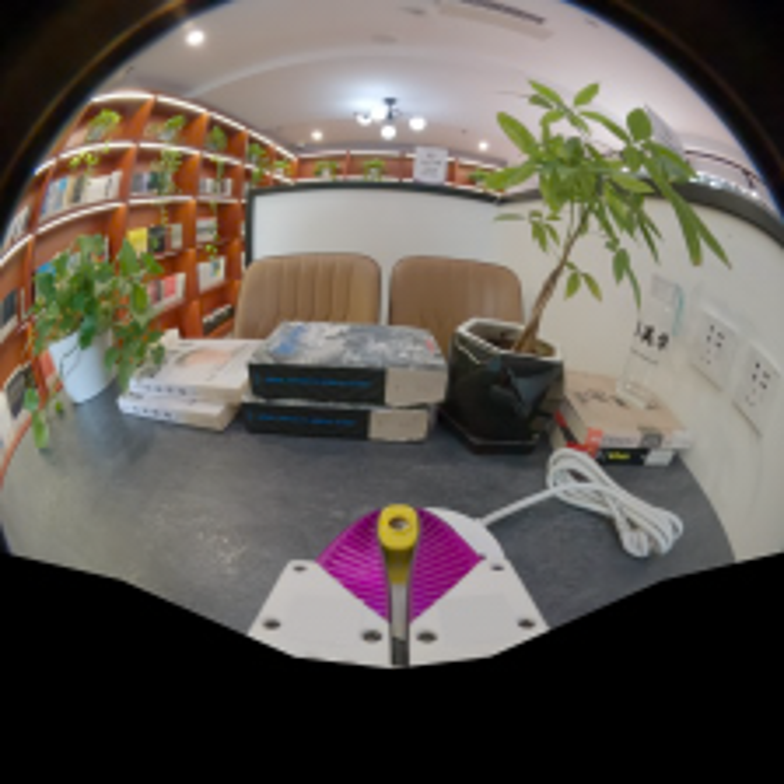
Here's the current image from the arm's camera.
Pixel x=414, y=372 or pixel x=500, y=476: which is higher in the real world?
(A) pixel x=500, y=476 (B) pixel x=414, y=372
B
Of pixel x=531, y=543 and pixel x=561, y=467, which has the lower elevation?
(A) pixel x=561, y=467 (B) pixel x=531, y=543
B
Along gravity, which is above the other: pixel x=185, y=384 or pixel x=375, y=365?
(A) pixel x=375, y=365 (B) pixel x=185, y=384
A
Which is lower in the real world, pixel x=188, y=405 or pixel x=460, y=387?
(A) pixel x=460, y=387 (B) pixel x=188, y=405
B
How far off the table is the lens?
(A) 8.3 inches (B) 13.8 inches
A
